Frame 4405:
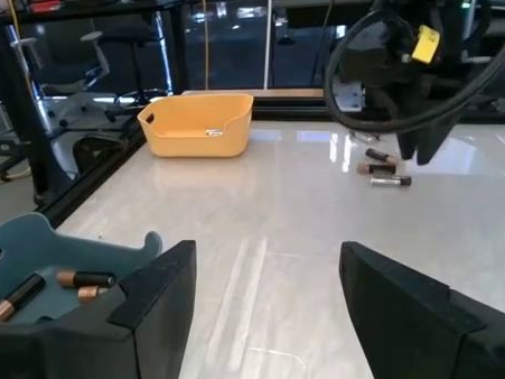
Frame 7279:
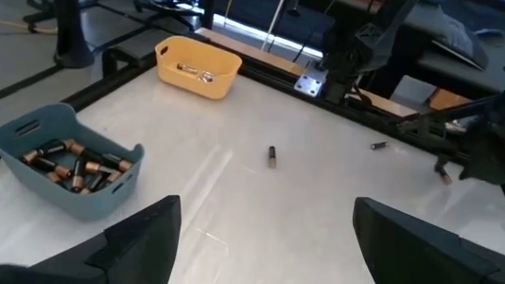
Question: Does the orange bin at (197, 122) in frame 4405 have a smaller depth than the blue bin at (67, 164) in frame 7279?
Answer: no

